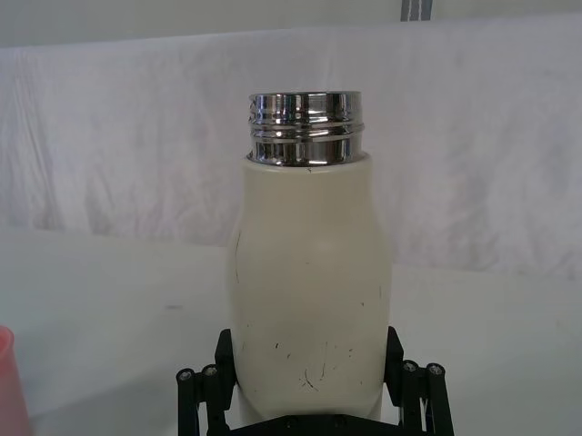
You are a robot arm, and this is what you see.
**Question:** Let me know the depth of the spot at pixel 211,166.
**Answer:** roughly 0.576 m

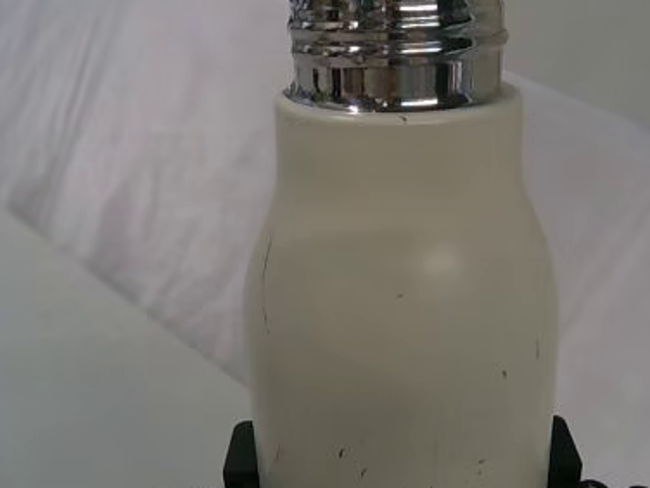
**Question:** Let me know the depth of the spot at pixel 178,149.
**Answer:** roughly 0.655 m

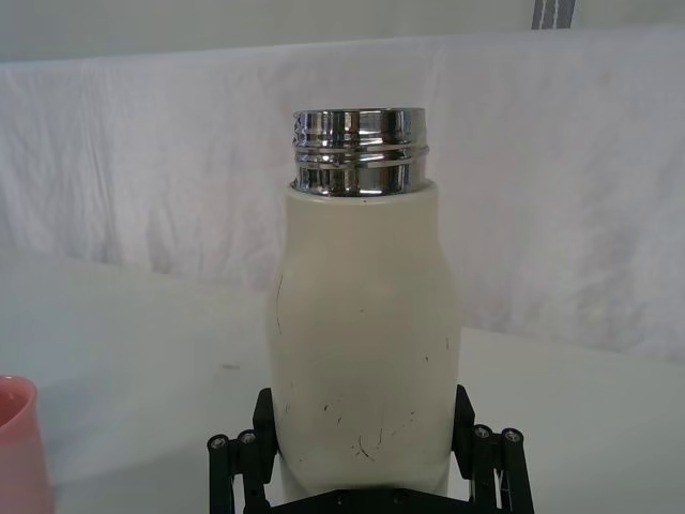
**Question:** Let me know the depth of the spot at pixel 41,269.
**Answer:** roughly 0.673 m

